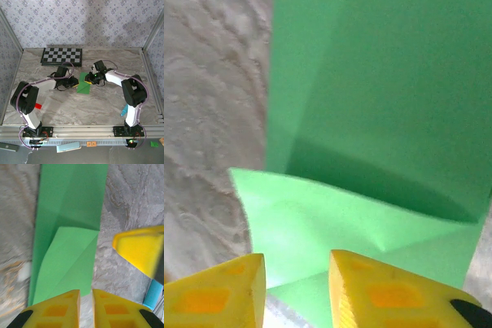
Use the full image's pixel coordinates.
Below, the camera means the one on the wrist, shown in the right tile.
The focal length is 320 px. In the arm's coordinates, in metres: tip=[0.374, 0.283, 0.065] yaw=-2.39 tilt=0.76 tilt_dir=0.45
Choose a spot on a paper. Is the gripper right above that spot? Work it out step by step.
Paper: at (399, 73)
Spot straight below the gripper: (370, 217)
Offset right in the picture: about 0.007 m
Offset up in the picture: about 0.054 m
Picture right, in the arm's axes = (cos(yaw), sin(yaw)) = (cos(-2.39), sin(-2.39)) = (-0.731, -0.683)
Picture up, in the arm's axes = (-sin(yaw), cos(yaw)) = (0.683, -0.731)
Move = offset right * picture right + offset up * picture up = 0.007 * (-0.731, -0.683) + 0.054 * (0.683, -0.731) = (0.032, -0.044) m
Goal = tip + move = (0.374, 0.283) + (0.032, -0.044) = (0.406, 0.239) m
Length of the move = sqrt(0.032^2 + (-0.044)^2) = 0.054 m
Lined up (within 0.02 m)? 0.054 >= 0.02, so no
